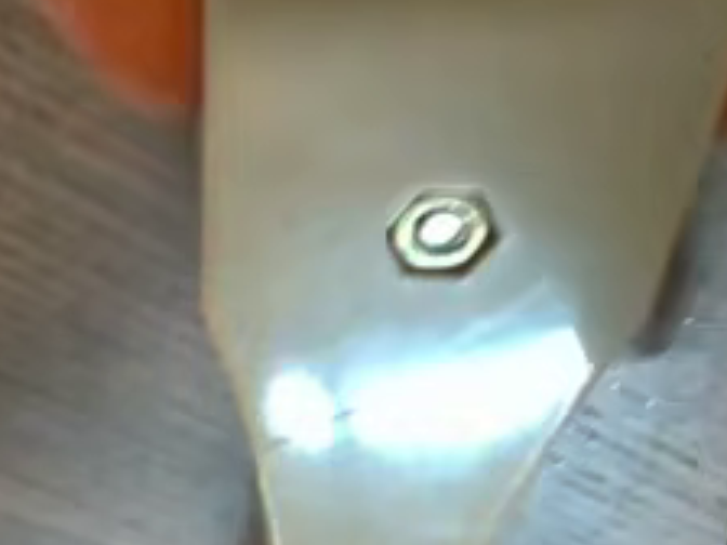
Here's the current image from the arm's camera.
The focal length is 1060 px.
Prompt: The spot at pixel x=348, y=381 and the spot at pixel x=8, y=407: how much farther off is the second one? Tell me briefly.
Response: The spot at pixel x=8, y=407 is farther by 24 millimetres.

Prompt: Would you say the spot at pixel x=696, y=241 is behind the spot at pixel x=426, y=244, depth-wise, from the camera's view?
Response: Yes.

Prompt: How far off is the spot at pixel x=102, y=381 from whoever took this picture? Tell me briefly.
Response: Roughly 103 millimetres from the viewpoint.

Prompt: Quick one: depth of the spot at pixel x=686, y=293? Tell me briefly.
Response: The spot at pixel x=686, y=293 sits about 102 millimetres away.

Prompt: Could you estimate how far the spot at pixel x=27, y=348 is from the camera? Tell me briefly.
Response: Somewhere near 99 millimetres.

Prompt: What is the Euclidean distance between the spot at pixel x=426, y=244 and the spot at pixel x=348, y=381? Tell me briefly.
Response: roughly 13 millimetres

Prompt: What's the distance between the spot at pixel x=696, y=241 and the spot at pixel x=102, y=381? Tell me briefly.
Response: It's about 57 millimetres.

